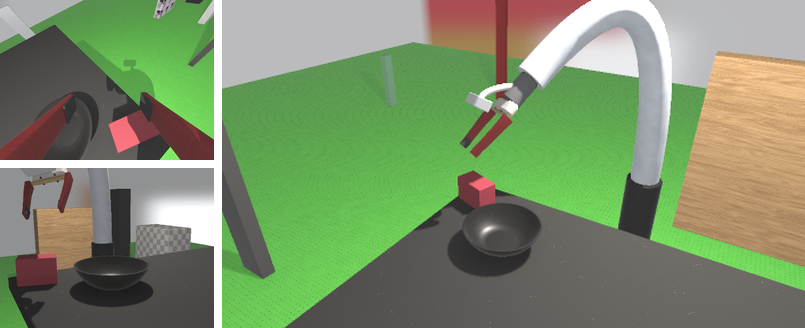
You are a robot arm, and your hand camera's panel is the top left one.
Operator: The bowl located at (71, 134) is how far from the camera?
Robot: About 22cm.
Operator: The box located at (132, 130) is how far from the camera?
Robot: About 15cm.
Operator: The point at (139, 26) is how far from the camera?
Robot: About 185cm.
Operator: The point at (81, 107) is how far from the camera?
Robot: About 23cm.
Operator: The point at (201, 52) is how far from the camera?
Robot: About 96cm.
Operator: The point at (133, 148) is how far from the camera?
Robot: About 18cm.
